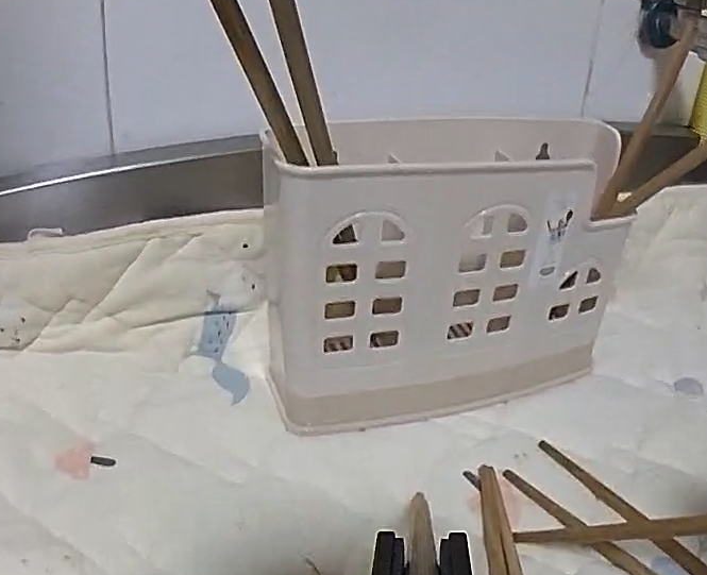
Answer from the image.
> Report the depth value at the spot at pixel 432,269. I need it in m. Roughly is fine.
0.30 m.
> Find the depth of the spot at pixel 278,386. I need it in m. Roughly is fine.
0.34 m.
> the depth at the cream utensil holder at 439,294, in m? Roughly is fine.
0.31 m.
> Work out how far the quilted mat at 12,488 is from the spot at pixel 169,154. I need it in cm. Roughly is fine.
20 cm.
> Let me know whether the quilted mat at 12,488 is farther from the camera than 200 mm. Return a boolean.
True
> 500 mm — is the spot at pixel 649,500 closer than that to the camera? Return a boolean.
True
